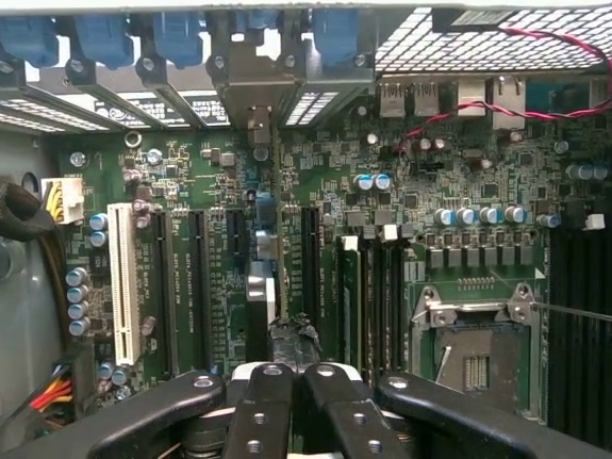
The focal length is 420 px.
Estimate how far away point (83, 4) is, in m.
0.080
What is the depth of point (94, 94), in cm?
13.3
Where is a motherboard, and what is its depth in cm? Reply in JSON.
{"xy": [381, 238], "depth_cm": 22.1}
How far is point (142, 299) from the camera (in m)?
0.232
